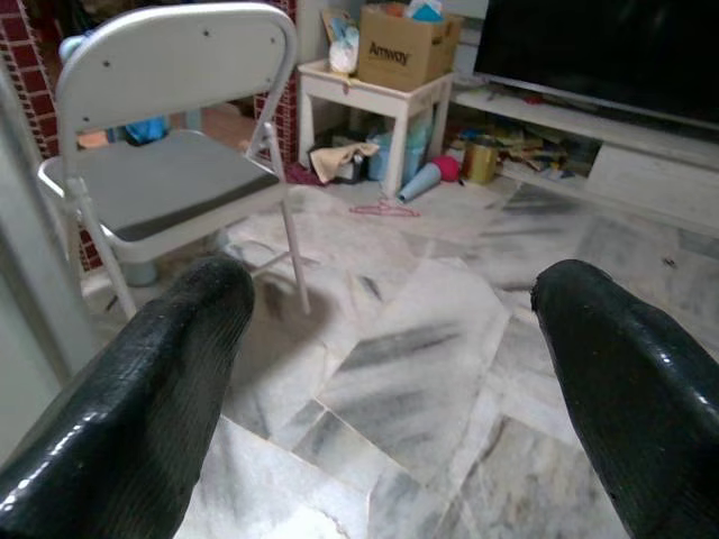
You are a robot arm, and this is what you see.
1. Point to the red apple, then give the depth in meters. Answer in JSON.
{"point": null, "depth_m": null}
2. What's the camera's distance to the folding chair at (170, 168)? Give it in meters. Round it. Answer in JSON.
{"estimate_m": 0.96}
